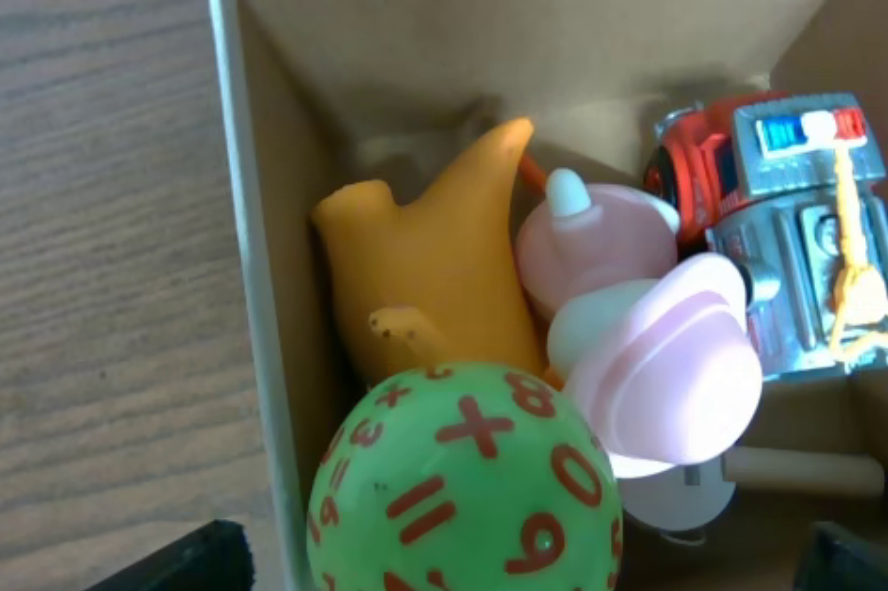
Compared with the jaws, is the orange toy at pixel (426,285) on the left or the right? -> left
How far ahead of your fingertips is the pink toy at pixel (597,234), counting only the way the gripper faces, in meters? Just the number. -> 0.110
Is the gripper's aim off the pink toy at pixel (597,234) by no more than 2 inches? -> Yes
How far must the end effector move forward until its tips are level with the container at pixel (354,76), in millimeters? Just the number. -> 147
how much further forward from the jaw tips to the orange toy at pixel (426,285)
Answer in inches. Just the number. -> 3.7
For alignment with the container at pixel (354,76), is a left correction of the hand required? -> Yes
